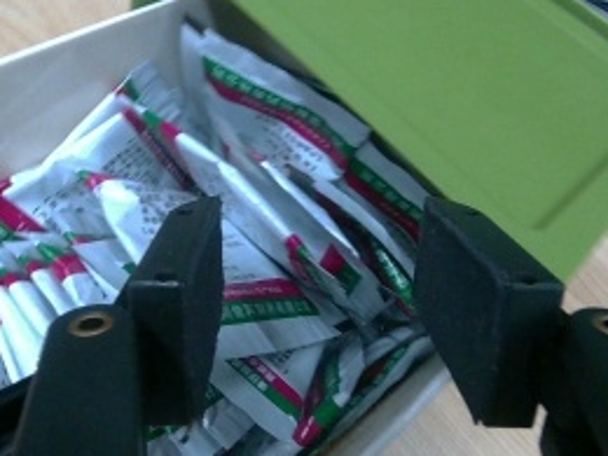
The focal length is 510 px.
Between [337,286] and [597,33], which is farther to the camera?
[597,33]

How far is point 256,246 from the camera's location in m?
0.154

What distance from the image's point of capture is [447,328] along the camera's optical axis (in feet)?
0.297

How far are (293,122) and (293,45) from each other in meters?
0.032

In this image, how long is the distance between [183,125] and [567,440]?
15.1 centimetres

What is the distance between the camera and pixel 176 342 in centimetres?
7.2

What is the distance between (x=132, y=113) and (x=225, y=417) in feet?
0.318

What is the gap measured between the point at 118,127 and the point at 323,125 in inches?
2.56

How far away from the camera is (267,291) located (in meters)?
0.148

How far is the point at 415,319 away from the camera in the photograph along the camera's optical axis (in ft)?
0.529

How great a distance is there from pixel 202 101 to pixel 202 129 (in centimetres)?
1.0

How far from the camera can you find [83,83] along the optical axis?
152 millimetres

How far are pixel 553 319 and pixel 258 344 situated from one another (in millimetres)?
79

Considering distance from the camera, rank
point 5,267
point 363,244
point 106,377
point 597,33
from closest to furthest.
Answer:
point 106,377, point 5,267, point 363,244, point 597,33

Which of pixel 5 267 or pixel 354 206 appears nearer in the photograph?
pixel 5 267

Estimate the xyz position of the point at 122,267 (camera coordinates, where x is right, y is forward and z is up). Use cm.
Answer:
(-5.1, 14.1, -1.1)

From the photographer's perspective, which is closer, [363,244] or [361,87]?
[361,87]

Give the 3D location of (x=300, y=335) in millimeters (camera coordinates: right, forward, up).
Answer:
(-1, 145, -30)

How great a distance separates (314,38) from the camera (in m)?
0.147

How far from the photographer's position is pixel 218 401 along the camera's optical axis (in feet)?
0.426

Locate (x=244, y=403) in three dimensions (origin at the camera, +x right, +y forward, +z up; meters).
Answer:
(-0.015, 0.125, -0.043)

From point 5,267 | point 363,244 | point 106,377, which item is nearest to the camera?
point 106,377

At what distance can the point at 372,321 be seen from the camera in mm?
161
